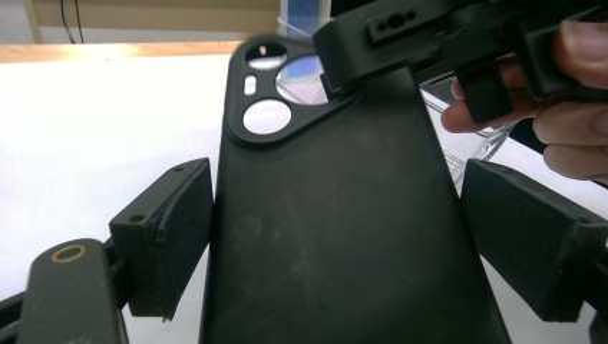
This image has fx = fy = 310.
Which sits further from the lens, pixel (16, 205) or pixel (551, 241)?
pixel (16, 205)
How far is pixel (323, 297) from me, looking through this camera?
7.8 cm
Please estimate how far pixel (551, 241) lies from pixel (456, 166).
27.3 cm
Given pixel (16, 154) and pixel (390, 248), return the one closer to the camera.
pixel (390, 248)
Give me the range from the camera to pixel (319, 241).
8.4 cm
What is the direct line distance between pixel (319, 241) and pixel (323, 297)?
1.4 cm
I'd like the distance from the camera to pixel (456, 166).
31.7 cm
